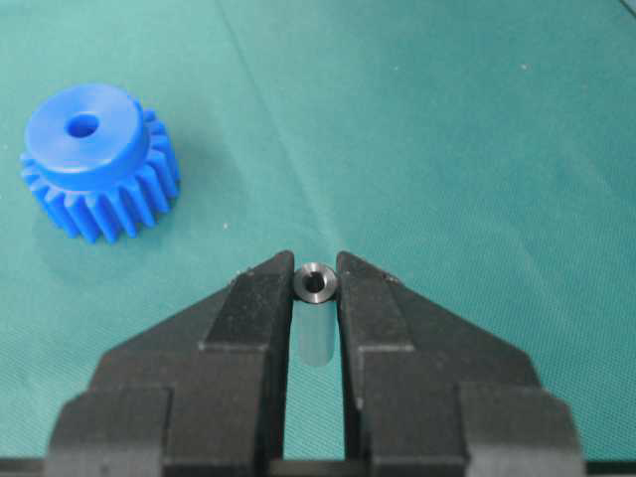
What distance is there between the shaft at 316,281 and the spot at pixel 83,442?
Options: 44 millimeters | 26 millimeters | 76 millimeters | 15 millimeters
76 millimeters
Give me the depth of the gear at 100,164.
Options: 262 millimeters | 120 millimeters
262 millimeters
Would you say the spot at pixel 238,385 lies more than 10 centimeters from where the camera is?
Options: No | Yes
No
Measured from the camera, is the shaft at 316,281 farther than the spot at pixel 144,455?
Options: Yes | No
Yes
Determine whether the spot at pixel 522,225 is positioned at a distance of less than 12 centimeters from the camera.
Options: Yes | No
No
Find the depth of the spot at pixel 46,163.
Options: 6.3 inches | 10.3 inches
10.3 inches
